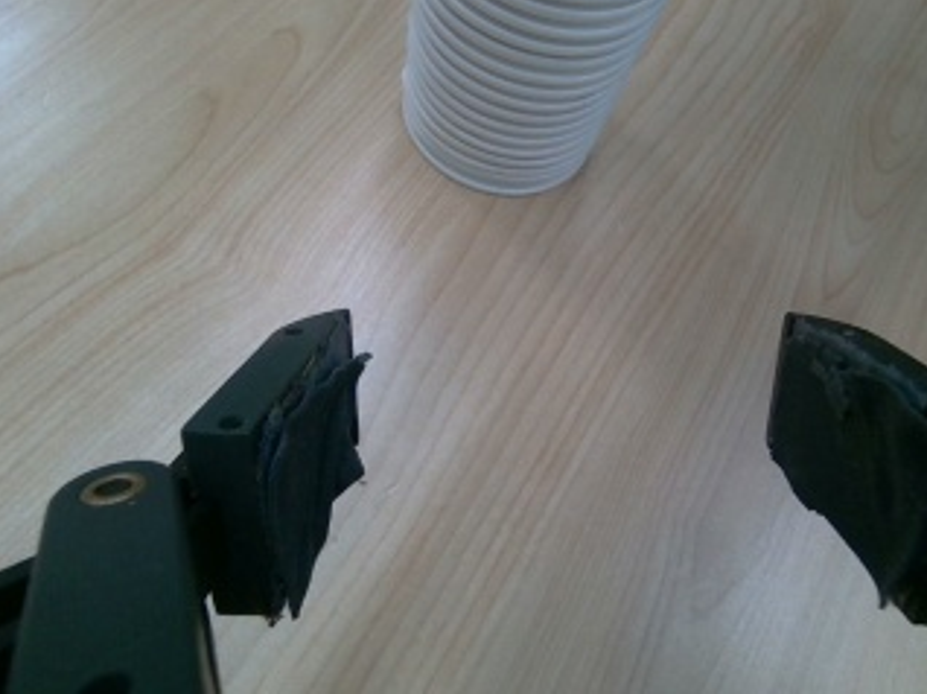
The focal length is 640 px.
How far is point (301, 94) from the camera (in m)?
0.225
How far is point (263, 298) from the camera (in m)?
0.194
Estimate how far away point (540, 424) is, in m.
0.196
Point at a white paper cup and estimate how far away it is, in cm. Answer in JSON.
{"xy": [520, 59], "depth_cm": 17.0}
